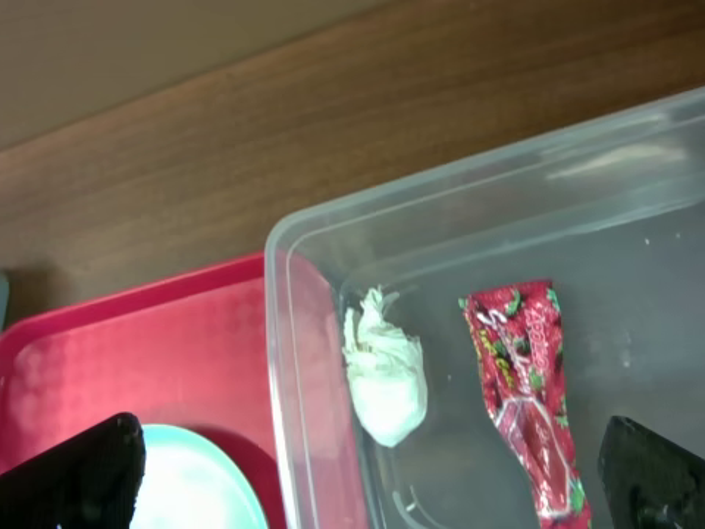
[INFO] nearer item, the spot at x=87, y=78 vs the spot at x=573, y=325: the spot at x=573, y=325
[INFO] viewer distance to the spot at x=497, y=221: 286 mm
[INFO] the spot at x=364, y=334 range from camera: 284 mm
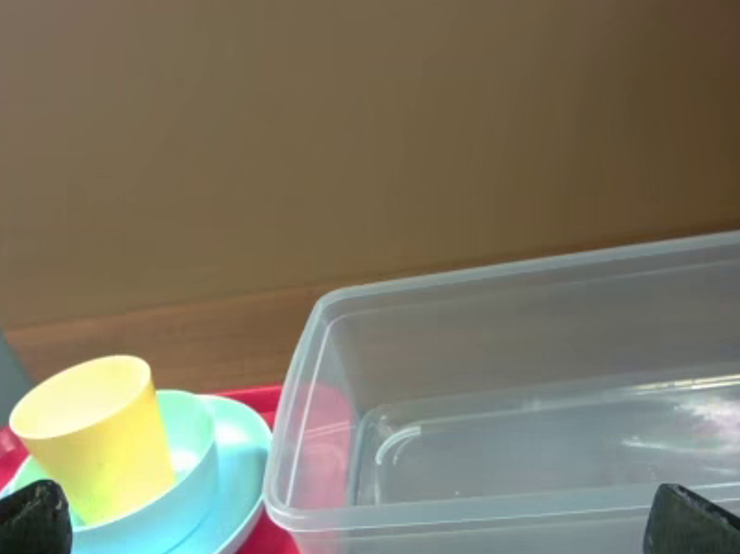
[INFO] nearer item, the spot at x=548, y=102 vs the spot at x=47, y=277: the spot at x=548, y=102
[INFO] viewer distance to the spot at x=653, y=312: 358 mm
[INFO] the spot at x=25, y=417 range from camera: 320 mm
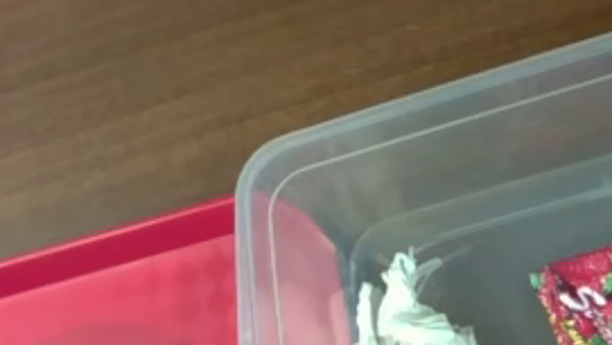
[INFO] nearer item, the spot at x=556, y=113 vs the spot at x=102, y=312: the spot at x=556, y=113
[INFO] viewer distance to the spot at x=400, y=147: 246 mm
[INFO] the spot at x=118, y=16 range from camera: 455 mm
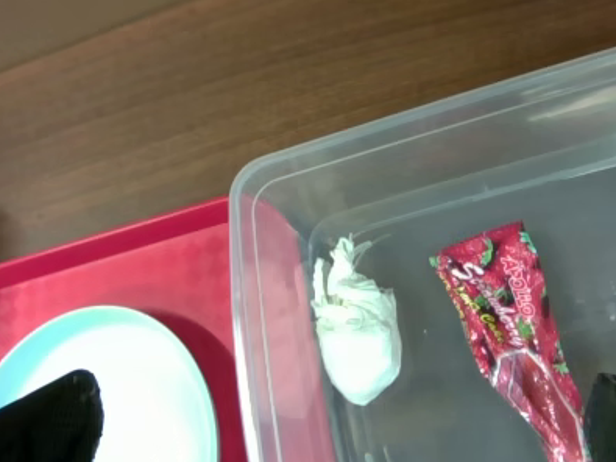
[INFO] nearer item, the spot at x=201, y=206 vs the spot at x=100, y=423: the spot at x=100, y=423
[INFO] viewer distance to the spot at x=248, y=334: 217 mm
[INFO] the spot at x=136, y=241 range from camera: 368 mm
